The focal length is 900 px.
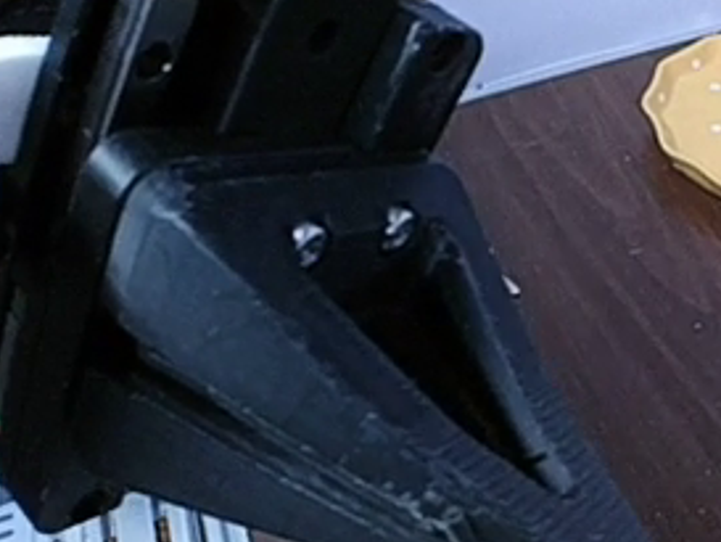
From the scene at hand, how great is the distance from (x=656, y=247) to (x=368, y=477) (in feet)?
1.449

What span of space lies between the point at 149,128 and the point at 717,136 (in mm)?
512

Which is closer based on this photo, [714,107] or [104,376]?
[104,376]

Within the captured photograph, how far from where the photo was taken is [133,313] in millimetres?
112

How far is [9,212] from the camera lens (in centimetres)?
12.5

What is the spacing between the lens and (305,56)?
128 mm

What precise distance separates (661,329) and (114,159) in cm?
41.0

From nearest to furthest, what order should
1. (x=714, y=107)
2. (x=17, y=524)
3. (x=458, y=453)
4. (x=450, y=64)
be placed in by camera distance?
(x=458, y=453)
(x=450, y=64)
(x=17, y=524)
(x=714, y=107)

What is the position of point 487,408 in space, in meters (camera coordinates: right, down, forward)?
(0.019, 0.020, 0.132)

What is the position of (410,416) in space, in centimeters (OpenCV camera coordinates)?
(0.6, 1.8, 10.8)

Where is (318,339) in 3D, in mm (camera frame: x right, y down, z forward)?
(-5, 8, 107)

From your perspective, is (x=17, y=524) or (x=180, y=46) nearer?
(x=180, y=46)

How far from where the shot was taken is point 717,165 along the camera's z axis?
1.749 ft

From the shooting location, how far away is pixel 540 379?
0.132 m

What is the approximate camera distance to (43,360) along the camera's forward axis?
0.127 metres

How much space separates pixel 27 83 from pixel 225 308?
4.6 cm

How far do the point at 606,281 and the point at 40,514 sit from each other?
41.3 centimetres

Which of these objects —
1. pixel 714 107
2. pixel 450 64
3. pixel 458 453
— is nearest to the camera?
pixel 458 453

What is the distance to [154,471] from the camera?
0.122m

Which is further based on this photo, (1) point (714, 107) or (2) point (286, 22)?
(1) point (714, 107)

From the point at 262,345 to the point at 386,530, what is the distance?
0.028 m

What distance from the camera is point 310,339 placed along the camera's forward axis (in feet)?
0.348

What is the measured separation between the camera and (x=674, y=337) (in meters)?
0.463
